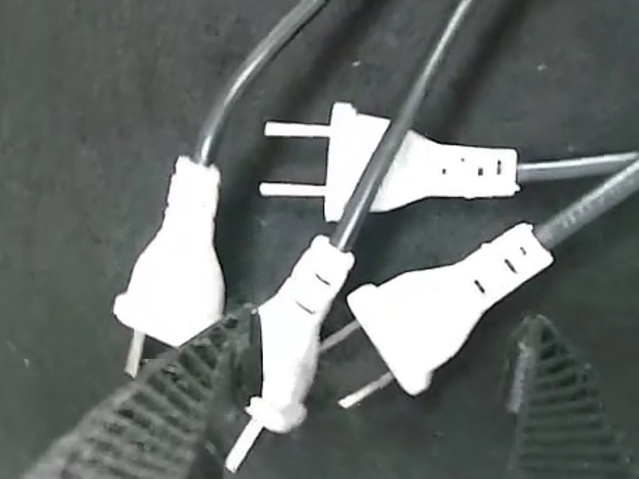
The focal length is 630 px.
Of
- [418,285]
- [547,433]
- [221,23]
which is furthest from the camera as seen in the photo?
[221,23]

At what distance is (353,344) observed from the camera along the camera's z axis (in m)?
0.140

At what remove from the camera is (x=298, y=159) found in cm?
14.0

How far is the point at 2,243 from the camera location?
15.6 cm

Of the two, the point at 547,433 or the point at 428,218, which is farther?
the point at 428,218

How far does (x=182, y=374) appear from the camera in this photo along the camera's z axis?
4.11 inches

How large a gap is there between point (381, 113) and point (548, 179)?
0.037 m

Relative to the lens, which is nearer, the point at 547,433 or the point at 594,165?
the point at 547,433

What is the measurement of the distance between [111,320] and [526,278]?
0.312 ft

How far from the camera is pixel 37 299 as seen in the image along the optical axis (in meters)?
0.155

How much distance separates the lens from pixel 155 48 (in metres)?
0.147

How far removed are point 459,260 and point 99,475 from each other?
0.270 ft

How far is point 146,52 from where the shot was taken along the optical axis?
14.7 cm

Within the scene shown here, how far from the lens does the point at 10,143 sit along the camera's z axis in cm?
15.5

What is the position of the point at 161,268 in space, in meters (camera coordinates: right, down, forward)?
(-0.034, 0.006, 0.134)

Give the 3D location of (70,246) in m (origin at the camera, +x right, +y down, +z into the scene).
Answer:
(-0.060, 0.002, 0.152)

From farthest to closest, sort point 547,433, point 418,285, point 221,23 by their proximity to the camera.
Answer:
point 221,23
point 418,285
point 547,433

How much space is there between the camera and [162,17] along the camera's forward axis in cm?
14.6

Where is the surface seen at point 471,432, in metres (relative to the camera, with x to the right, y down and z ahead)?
(0.032, 0.041, 0.136)

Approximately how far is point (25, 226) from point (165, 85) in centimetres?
5.0

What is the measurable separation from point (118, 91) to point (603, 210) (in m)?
0.108

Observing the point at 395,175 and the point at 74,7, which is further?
the point at 74,7

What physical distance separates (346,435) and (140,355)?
51 millimetres
